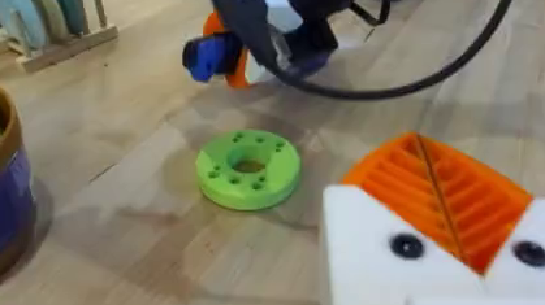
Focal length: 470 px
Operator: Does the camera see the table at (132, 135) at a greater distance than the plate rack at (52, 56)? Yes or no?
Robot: no
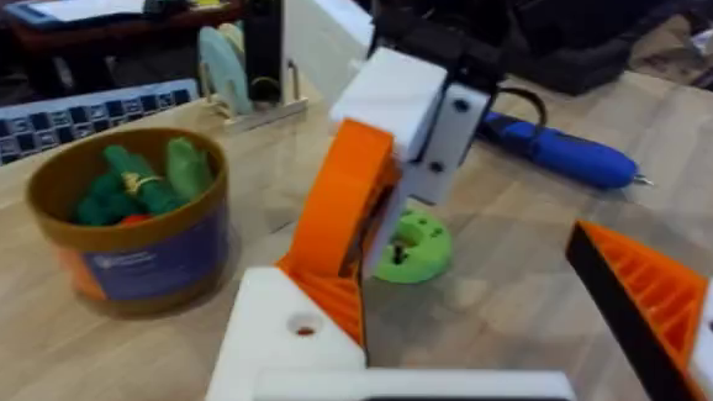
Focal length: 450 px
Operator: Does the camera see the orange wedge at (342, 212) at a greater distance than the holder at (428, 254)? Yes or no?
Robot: no
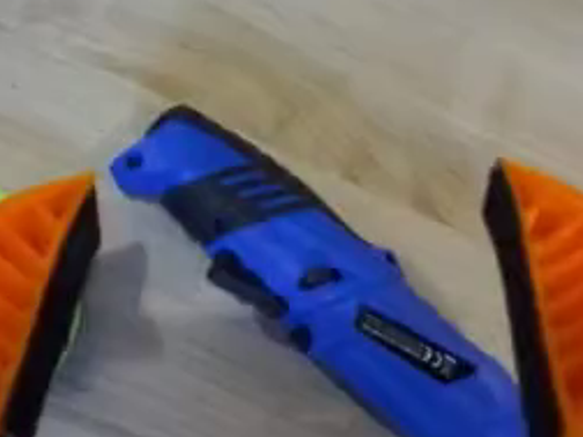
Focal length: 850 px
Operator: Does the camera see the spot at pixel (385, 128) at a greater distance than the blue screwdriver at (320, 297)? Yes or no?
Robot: yes
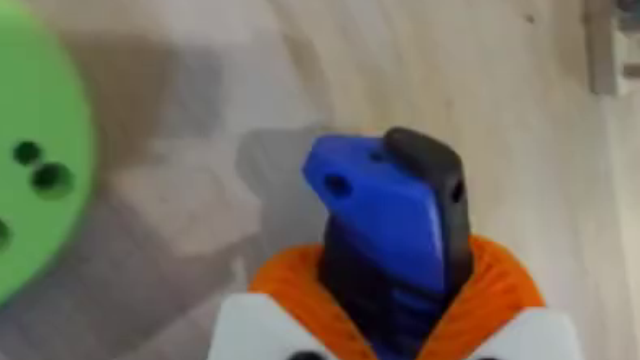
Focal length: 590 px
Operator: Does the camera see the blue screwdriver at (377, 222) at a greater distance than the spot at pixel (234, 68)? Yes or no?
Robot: no
